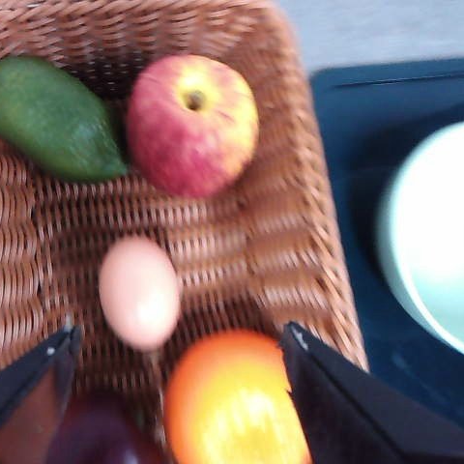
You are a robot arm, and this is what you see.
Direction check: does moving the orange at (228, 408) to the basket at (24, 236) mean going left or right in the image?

Left.

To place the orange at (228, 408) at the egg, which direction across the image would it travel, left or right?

Left.

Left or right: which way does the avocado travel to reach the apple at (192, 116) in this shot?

Right.

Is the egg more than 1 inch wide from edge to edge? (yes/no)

Yes.

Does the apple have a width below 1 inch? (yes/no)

No.

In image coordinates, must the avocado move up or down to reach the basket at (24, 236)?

Down.

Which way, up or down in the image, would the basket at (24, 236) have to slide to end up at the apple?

Up.

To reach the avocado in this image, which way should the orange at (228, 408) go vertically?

Up.

